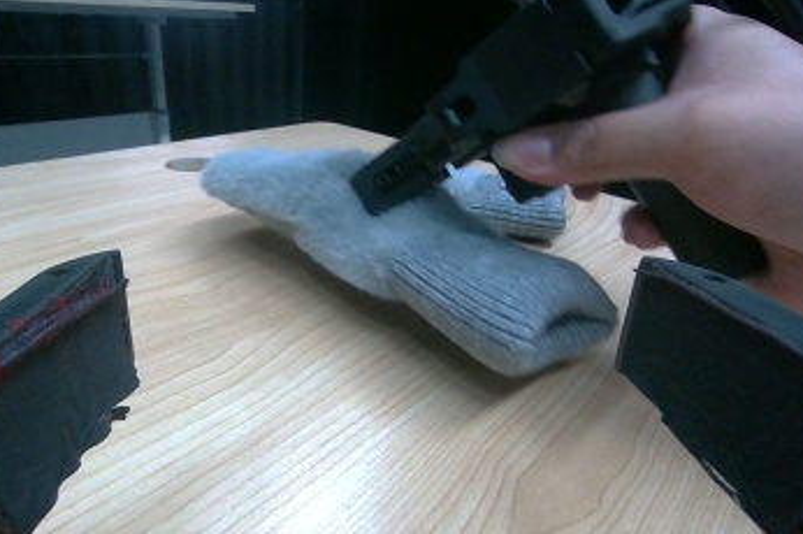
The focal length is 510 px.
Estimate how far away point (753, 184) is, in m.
0.137
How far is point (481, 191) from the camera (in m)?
0.351
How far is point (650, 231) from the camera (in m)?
0.193
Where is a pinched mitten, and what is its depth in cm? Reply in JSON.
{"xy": [514, 302], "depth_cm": 18.0}
